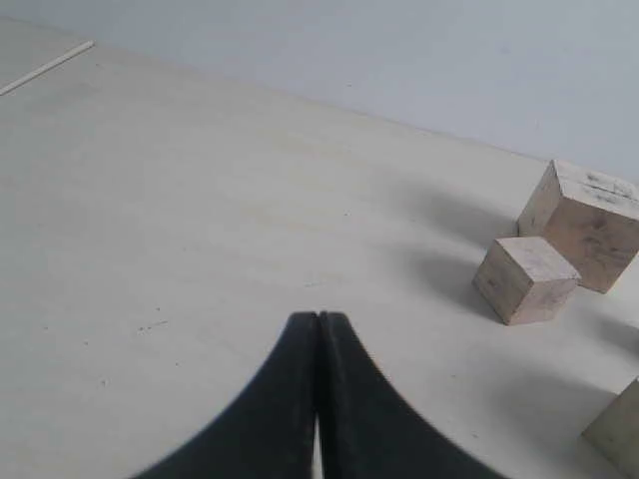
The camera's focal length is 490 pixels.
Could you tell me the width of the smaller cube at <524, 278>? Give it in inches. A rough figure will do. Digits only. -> 3
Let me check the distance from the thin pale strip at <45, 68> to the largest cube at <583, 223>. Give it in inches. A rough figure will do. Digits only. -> 24
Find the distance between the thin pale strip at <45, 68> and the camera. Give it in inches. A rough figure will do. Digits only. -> 24
